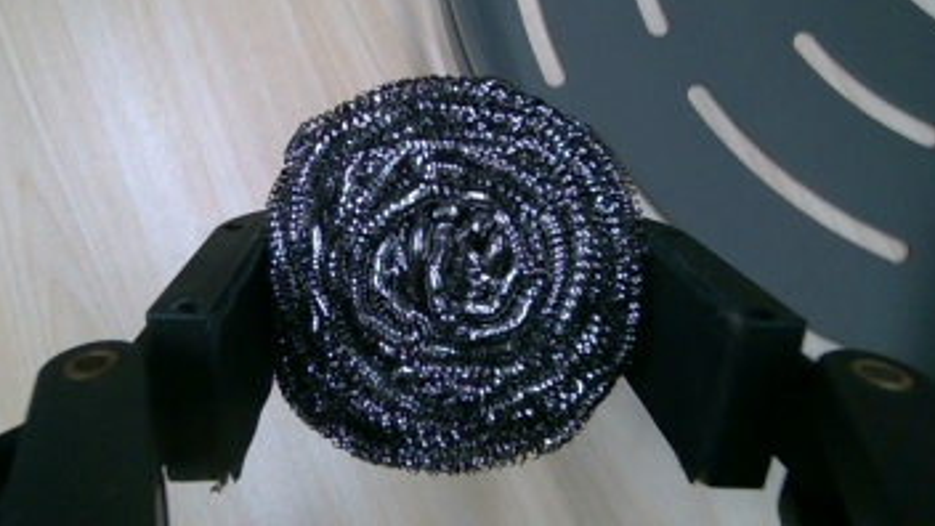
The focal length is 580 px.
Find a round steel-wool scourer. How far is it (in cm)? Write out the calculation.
Position in the image: (455, 237)
Endpoints: (272, 274), (641, 274)
Span in pixels = 641 - 272 = 369 px
Physical span: about 5.0 cm
Depth = focal length * physical span / span in pixels = 580 * 5.0 / 369 = 7.9 cm
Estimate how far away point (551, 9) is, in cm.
20.4
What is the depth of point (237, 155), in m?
0.210
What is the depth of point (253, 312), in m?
0.079
